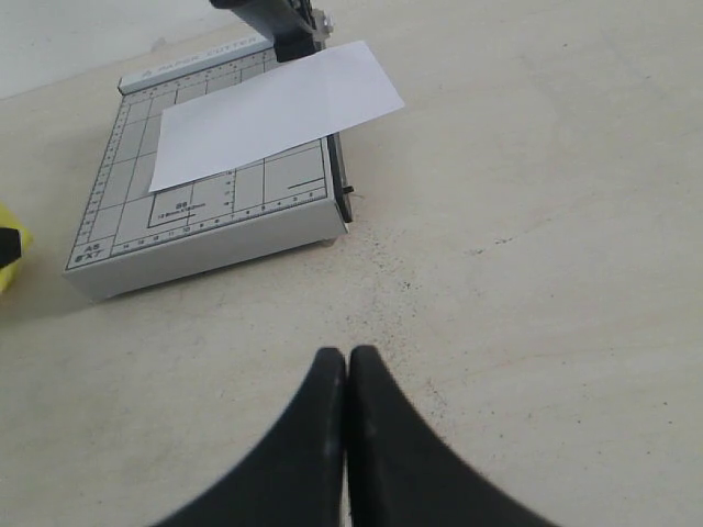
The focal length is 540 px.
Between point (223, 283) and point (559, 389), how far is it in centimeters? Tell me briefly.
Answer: Just about 20.7 cm.
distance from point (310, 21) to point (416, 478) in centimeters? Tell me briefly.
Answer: About 40.7 cm apart.
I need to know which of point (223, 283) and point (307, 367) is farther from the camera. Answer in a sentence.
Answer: My answer is point (223, 283).
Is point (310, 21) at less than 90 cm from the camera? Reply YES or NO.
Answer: YES.
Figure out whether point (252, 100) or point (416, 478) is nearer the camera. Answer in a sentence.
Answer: Point (416, 478) is nearer the lens.
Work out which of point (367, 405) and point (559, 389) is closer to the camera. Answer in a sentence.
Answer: Point (367, 405) sits closer.
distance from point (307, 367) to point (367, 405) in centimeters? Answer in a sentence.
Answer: It comes to 20.5 cm.
